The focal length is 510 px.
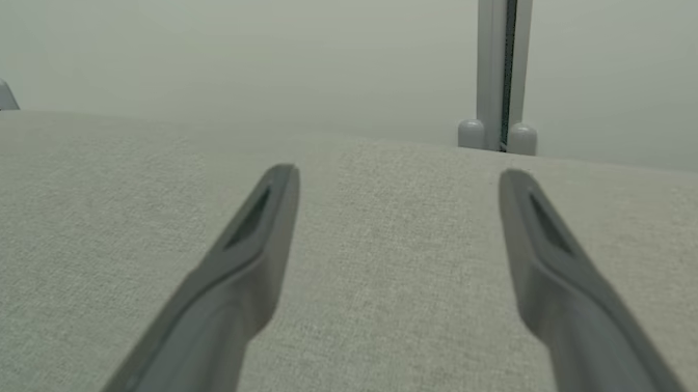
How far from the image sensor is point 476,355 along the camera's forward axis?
250 millimetres

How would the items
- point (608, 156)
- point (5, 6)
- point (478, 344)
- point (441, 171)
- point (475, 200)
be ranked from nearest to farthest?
point (478, 344) → point (475, 200) → point (441, 171) → point (608, 156) → point (5, 6)

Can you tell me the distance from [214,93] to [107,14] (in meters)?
0.220

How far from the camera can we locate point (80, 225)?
382 mm

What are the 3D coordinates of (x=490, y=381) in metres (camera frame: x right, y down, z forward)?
(0.066, 0.086, 0.238)

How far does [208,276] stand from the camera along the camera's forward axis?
0.082 metres

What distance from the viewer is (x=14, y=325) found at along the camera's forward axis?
309 millimetres

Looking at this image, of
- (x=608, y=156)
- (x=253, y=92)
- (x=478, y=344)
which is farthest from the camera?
(x=253, y=92)

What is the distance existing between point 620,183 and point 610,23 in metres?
0.290

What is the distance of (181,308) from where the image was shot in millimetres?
77

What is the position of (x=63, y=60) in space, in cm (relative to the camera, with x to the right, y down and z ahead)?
(-52.7, -25.4, 97.8)

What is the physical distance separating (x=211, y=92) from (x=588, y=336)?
2.849 ft

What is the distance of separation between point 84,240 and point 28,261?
3.4 cm

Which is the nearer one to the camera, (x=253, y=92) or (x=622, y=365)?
(x=622, y=365)

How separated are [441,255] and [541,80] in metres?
0.422

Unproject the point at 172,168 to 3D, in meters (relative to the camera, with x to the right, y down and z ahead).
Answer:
(-0.147, -0.025, 0.445)

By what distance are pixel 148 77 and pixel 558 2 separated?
2.264 feet

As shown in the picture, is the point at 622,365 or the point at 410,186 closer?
the point at 622,365

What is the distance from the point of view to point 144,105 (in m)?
0.959

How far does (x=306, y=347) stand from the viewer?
26.8 centimetres

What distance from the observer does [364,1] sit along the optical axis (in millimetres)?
668

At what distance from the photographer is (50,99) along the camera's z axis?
1.054m

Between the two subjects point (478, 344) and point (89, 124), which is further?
point (89, 124)
